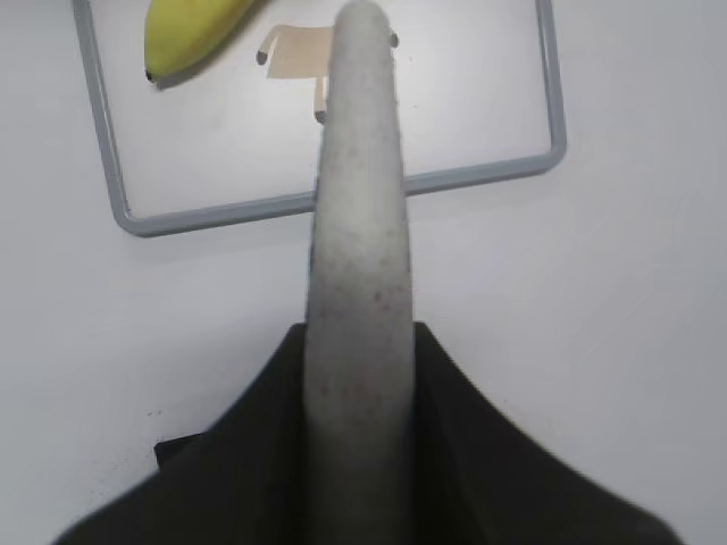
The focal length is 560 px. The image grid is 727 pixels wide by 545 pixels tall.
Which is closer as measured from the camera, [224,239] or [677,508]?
[224,239]

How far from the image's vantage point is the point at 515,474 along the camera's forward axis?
0.068 m

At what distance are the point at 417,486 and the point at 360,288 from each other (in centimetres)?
3.6

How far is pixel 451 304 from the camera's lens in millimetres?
291

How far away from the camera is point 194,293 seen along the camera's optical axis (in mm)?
283

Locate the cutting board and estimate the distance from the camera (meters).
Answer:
[250,159], 0.270 meters

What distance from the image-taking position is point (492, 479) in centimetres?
6.6

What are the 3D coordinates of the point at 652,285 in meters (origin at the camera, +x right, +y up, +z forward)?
(0.151, -0.018, 0.295)

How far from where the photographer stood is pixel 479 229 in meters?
0.287

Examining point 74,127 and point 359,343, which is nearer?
point 359,343

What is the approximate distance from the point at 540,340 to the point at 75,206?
9.63 inches

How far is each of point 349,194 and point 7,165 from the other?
24.9 cm

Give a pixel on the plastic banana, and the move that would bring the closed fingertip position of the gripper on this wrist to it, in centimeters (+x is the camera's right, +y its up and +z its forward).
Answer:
(187, 34), offset (-7.5, 11.8, 11.8)

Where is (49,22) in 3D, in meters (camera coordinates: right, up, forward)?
(-0.148, 0.107, 0.262)

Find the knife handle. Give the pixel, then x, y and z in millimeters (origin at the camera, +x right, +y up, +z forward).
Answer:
(361, 227), at (-1, 4, 88)

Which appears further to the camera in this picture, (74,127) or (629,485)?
(629,485)

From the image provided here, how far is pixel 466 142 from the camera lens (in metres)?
0.274

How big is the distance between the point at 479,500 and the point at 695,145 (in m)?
0.285

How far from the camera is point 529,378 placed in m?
0.298

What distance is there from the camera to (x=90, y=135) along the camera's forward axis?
0.270 meters
